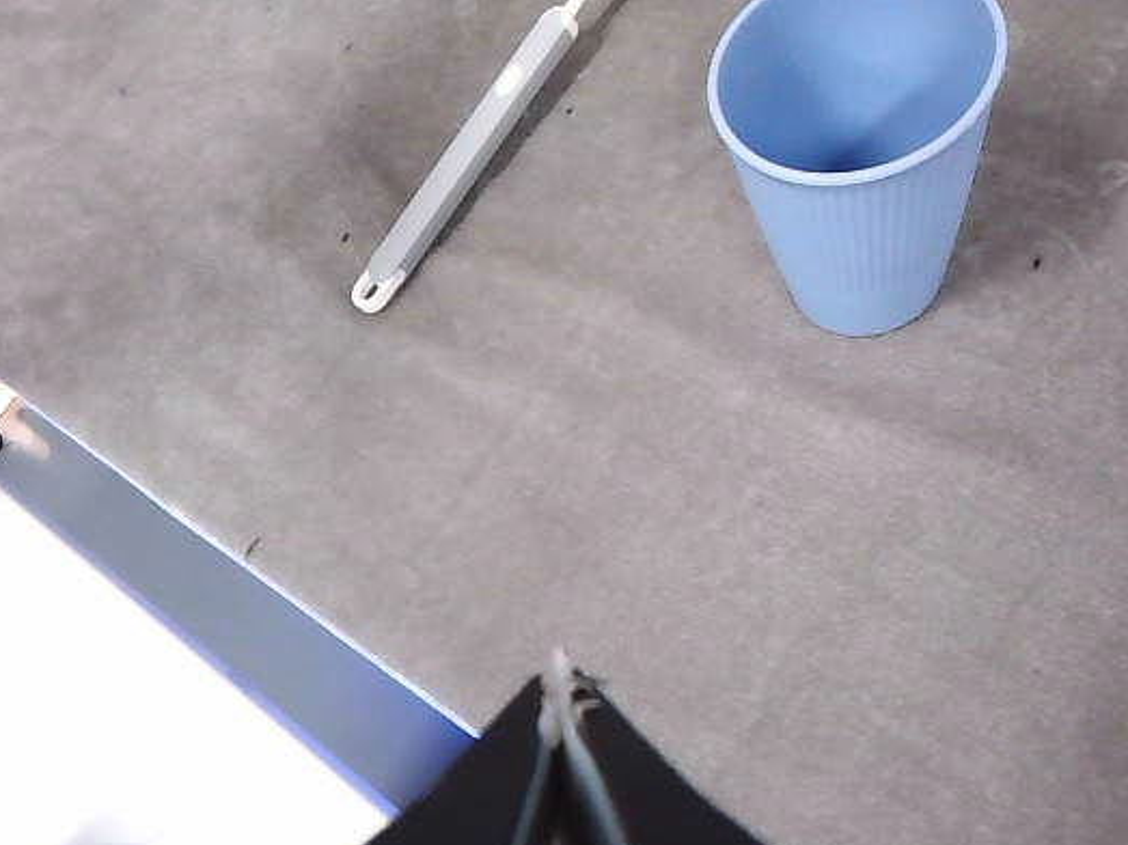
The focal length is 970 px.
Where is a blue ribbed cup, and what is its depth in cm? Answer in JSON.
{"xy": [853, 104], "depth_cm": 33.0}
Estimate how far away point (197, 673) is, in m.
0.401
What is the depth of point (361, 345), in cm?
43.8
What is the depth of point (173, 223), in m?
0.503
